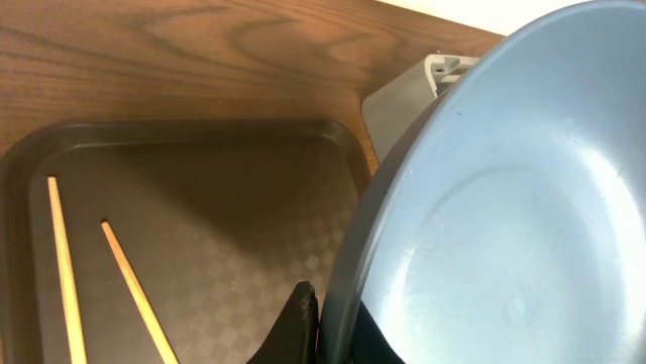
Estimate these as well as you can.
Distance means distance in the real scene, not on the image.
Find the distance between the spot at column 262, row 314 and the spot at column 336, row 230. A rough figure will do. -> 4 inches.
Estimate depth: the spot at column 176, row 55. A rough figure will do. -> 12 inches.
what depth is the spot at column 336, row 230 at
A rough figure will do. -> 13 inches.
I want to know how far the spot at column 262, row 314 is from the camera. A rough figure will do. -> 11 inches.
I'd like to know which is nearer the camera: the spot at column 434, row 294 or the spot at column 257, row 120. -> The spot at column 434, row 294.
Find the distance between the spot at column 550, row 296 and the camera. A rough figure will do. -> 6 inches.
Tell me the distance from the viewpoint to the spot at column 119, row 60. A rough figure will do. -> 11 inches.
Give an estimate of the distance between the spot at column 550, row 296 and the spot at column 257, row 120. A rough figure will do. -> 11 inches.
